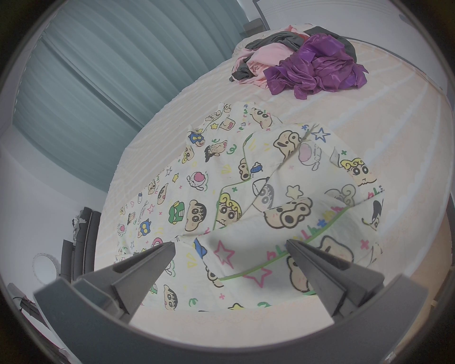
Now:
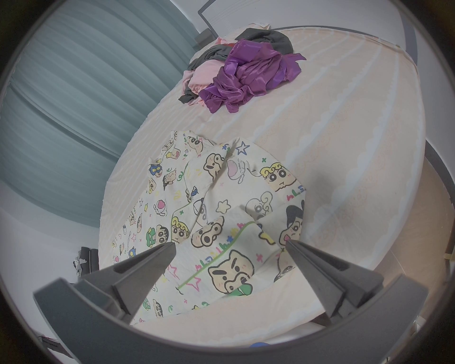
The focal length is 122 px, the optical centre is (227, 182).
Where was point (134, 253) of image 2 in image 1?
[148, 226]
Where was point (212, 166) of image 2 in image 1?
[284, 144]
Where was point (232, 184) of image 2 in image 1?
[305, 170]
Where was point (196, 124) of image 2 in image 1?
[252, 102]
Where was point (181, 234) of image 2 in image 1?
[231, 216]
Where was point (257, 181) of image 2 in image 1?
[338, 172]
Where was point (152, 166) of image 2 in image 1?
[193, 133]
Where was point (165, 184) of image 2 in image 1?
[209, 155]
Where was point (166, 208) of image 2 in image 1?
[206, 182]
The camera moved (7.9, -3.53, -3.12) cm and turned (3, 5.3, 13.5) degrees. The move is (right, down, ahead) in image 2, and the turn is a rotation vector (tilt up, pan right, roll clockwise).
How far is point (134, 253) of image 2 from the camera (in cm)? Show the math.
Same point in image 1: (148, 226)
Lens distortion: too large to triangulate
Depth by eye ≈ 26.3 cm
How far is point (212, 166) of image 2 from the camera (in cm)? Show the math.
Same point in image 1: (284, 144)
Lens distortion: too large to triangulate
Depth by eye ≈ 20.3 cm
